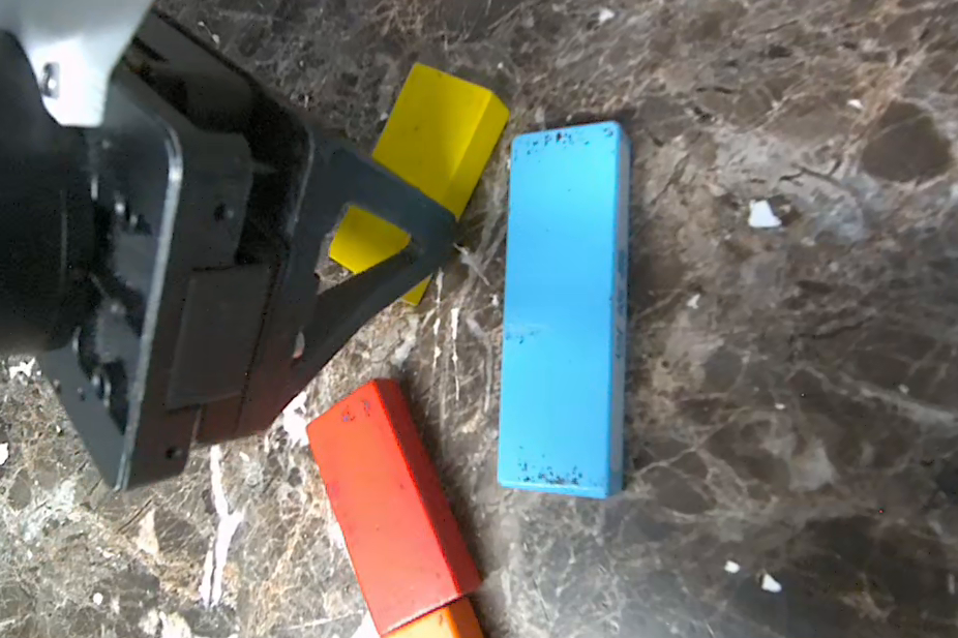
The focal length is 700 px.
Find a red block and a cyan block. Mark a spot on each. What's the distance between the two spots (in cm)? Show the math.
Red block: pixel (399, 527), depth ≈ 19.1 cm
Cyan block: pixel (571, 165), depth ≈ 17.7 cm
Gap across the image ≈ 10.0 cm
Depth gap = 19.1 − 17.7 = 1.4 cm
Straight-line distance = √(gap across the image² + depth gap²) = √(10.0² + 1.4²) = 10.1 cm
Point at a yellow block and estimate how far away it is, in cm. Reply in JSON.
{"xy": [447, 119], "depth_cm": 19.8}
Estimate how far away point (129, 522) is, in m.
0.268
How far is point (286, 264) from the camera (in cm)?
12.8
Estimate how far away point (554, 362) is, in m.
0.173
